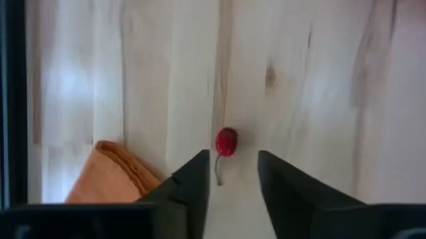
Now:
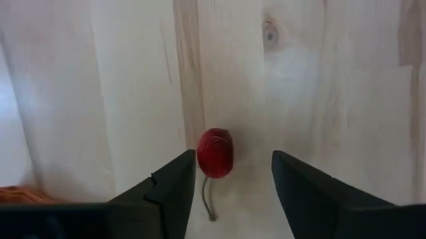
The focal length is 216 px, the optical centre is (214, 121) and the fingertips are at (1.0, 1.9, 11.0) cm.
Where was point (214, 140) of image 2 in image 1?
[226, 135]
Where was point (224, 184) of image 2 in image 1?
[230, 161]
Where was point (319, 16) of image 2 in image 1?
[302, 70]
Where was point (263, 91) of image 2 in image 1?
[262, 110]
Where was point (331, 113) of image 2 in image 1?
[302, 127]
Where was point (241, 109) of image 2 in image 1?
[246, 117]
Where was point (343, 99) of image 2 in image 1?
[311, 120]
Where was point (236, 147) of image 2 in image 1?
[240, 139]
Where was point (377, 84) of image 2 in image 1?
[334, 115]
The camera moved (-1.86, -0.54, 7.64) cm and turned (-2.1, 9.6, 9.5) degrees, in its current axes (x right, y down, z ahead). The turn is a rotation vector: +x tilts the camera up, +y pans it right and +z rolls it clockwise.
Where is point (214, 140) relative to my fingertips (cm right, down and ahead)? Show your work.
Same point in image 1: (226, 135)
Lens distortion: small
Without the rotation = (226, 135) rotated by (2.1, -9.6, -9.5) degrees = (191, 128)
Parallax in x = 191 − 214 = -23 px
Pixels from centre = 191 − 214 = -23 px
Depth = (focal length × move right − pixels from centre × move ahead) / parallax = (216 × (-1.86) − (-23) × 7.64) / (-23) = (-401.76 − (-175.72)) / (-23) = -226.04 / (-23) = 9.8 cm
Right of the camera = (x − centre x) × depth / focal length = (214 − 214) × 9.8 / 216 = 0.0 cm
Down from the camera = (y − centre y) × depth / focal length = (140 − 121) × 9.8 / 216 = 0.9 cm
Offset = (right, down, depth) − fingertips = (0.0, 0.9, 9.8) − (1.0, 1.9, 11.0) = (-1.0, -1.0, -1.2) cm
Between the fingers? maybe
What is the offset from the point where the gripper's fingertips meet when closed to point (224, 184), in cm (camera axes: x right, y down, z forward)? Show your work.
Same point in image 1: (230, 161)
Lens distortion: small
Without the rotation = (230, 161) rotated by (2.1, -9.6, -9.5) degrees = (200, 153)
Parallax in y = 153 − 184 = -31 px
Pixels from centre = 153 − 121 = 32 px
Depth = (focal length × move down − pixels from centre × move ahead) / parallax = (216 × (-0.54) − 32 × 7.64) / (-31) = (-116.64 − 244.48) / (-31) = -361.12 / (-31) = 11.6 cm
Right of the camera = (x − centre x) × depth / focal length = (224 − 214) × 11.6 / 216 = 0.5 cm
Down from the camera = (y − centre y) × depth / focal length = (184 − 121) × 11.6 / 216 = 3.4 cm
Offset = (right, down, depth) − fingertips = (0.5, 3.4, 11.6) − (1.0, 1.9, 11.0) = (-0.5, 1.5, 0.6) cm
Between the fingers? maybe
